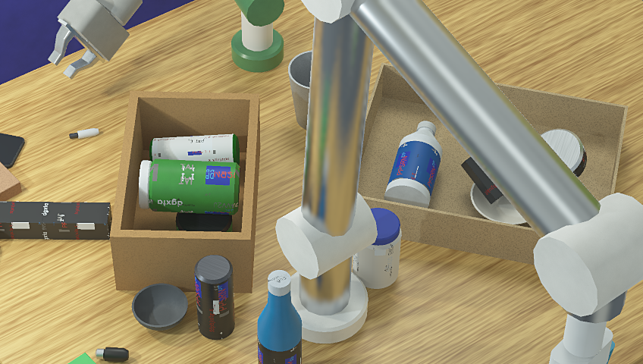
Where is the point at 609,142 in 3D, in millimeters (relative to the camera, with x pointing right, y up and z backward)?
(464, 63, -2574)

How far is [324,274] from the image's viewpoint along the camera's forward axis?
2215 millimetres

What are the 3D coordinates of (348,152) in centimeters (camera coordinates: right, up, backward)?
(3.4, 3.8, -203.0)

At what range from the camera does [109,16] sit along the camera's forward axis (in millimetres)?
2513

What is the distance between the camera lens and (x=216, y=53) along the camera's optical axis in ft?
8.892

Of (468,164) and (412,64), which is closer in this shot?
(412,64)

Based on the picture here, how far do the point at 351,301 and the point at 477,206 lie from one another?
0.281m

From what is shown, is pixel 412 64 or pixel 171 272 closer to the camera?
pixel 412 64

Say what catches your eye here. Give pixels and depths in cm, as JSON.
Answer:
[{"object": "can", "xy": [214, 296], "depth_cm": 221.6}, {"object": "plug", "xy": [112, 354], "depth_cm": 224.9}]

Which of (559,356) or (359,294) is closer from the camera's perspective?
(559,356)

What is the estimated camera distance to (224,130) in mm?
2512

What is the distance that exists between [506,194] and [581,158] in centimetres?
70.2

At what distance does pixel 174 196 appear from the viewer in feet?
7.719

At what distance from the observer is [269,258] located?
7.870 ft

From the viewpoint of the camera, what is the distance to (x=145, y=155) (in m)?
2.538

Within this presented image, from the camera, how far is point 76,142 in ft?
8.401

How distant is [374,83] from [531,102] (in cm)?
27.1

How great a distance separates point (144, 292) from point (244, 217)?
0.185 meters
